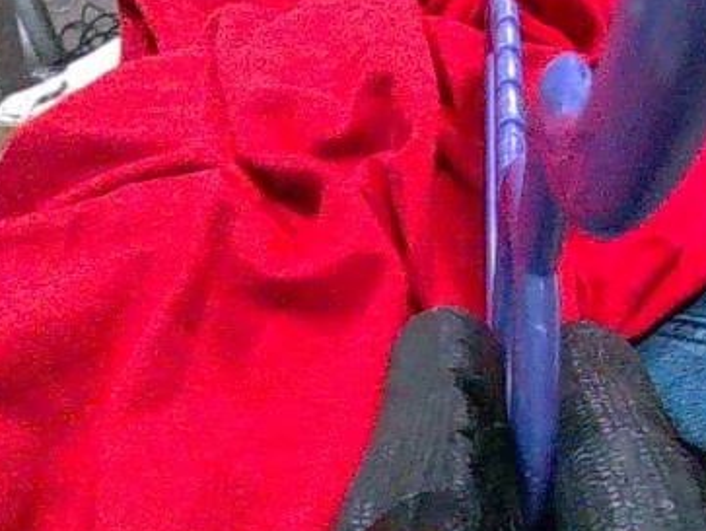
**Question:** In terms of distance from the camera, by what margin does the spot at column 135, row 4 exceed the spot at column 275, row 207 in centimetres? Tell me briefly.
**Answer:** 16.1cm more distance.

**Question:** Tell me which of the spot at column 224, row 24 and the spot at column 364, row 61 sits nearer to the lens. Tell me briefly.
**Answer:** the spot at column 364, row 61

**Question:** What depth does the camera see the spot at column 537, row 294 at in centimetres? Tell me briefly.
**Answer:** About 7.2cm.

